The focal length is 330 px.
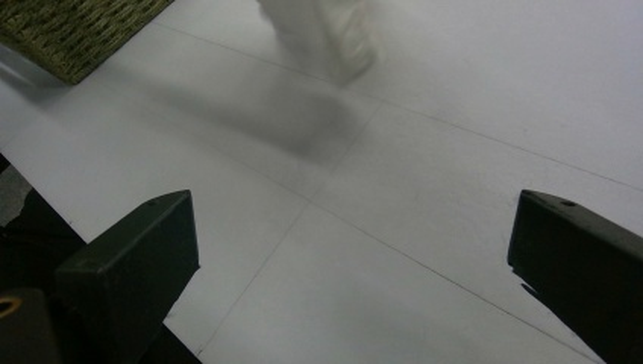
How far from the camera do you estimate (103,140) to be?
0.941 feet

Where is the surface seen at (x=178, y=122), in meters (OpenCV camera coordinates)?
(-0.120, -0.051, 0.277)

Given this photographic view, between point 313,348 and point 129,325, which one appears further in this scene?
point 313,348

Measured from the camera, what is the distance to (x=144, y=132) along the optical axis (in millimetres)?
280

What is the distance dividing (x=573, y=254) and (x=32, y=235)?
0.336 meters

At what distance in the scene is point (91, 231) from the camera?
23.9 cm

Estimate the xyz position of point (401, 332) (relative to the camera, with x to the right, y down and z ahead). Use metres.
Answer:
(0.040, 0.075, 0.163)

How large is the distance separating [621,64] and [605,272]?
225 millimetres

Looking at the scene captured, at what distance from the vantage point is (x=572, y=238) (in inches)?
2.72

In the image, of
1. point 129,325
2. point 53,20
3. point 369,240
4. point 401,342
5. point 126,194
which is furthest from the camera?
point 53,20

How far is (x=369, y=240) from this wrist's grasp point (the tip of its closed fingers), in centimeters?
8.5

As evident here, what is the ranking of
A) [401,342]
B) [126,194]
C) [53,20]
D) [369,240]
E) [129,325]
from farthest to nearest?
[53,20]
[126,194]
[369,240]
[401,342]
[129,325]

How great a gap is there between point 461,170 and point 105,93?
13.00 inches

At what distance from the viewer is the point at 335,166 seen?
8.71 inches

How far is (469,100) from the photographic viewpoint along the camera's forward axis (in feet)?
0.733

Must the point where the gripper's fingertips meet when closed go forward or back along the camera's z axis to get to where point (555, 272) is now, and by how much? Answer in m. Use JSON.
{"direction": "back", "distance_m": 0.038}

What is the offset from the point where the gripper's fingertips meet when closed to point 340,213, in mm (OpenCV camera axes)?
(4, 10, 91)

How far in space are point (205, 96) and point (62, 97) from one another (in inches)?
6.68

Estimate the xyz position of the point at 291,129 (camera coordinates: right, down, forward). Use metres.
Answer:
(-0.021, -0.040, 0.245)

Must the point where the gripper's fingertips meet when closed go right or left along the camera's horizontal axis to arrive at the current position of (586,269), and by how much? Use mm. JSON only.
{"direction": "right", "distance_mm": 45}

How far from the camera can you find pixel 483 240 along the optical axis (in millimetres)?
177

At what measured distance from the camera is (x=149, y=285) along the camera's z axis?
0.072 m

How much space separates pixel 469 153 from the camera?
20.4 cm

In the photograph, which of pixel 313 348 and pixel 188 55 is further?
pixel 188 55

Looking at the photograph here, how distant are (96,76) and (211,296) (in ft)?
0.923

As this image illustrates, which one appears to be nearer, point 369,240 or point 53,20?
point 369,240

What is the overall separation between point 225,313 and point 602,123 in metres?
0.248
